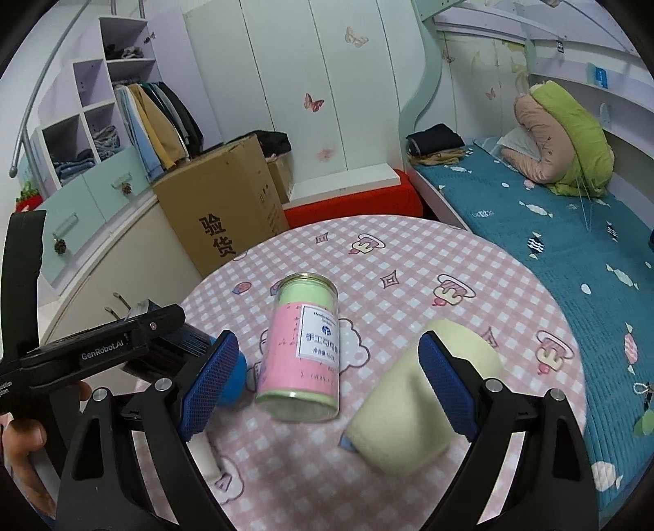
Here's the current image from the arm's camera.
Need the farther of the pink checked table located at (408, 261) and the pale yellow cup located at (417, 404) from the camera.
pink checked table
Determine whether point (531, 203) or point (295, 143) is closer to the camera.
point (531, 203)
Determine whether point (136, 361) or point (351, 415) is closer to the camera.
point (136, 361)
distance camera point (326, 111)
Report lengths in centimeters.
131.4
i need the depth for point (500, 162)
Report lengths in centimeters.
113.8
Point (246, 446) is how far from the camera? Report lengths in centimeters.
18.3
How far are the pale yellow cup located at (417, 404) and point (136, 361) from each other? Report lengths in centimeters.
19.2
